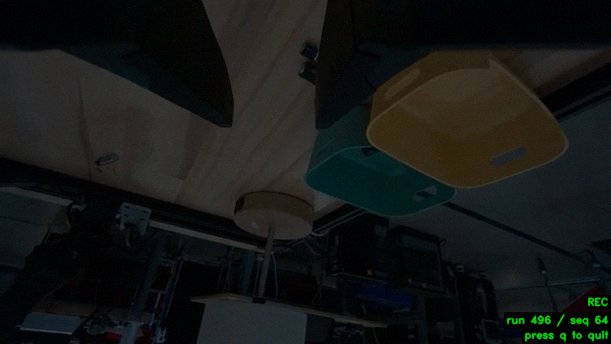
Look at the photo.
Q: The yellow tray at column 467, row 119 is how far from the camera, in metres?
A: 0.31
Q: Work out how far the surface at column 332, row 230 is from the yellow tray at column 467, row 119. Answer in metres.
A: 2.31
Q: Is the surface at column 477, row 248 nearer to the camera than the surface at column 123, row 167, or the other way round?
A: surface at column 123, row 167
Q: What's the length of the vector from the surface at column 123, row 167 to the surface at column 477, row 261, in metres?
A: 3.93
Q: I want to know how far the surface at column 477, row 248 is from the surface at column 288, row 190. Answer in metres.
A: 3.26
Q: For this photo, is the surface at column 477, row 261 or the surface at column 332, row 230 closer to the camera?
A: surface at column 332, row 230
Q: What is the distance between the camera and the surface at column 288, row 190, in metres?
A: 0.50
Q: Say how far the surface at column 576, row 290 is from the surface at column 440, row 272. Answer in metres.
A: 2.04
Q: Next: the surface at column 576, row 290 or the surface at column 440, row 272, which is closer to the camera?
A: surface at column 440, row 272
